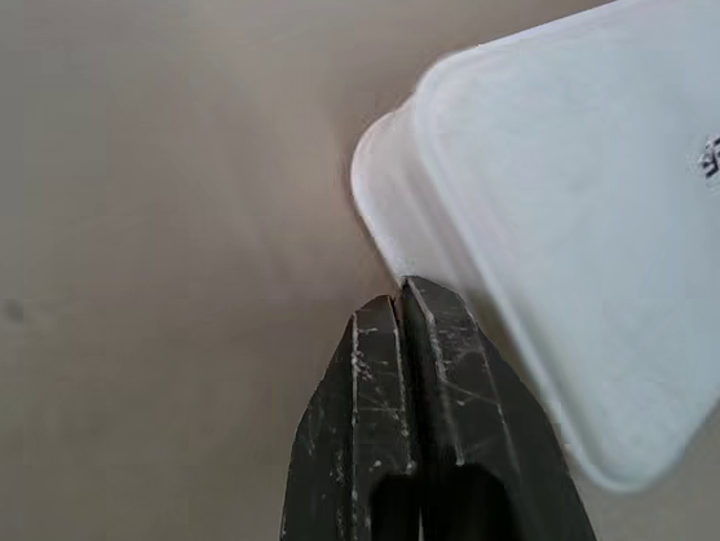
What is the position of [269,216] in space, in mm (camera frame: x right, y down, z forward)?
(-20, -12, 114)

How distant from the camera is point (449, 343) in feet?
0.234

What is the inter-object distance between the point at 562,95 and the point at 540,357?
0.057m

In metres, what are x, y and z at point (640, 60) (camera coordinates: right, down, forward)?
(0.067, -0.051, 0.124)

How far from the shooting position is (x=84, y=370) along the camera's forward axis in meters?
0.093

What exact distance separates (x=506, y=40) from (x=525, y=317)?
2.28 inches

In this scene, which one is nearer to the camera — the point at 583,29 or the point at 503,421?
the point at 503,421

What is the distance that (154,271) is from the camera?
0.102 metres

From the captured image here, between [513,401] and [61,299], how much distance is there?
0.269 ft

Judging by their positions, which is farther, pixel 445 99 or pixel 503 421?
pixel 445 99

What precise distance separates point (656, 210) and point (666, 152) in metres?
0.016

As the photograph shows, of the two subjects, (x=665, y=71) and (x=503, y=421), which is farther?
(x=665, y=71)

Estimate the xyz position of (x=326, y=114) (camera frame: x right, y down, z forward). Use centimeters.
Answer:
(-0.8, -3.7, 12.2)

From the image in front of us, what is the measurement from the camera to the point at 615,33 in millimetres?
122

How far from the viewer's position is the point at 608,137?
0.114 metres

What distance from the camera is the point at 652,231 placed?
0.116m

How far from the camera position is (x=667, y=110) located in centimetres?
12.5

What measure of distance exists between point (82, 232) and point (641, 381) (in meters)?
0.116

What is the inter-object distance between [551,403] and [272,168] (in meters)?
0.077

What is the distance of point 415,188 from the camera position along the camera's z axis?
0.322 ft

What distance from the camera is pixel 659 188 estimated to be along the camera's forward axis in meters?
0.119
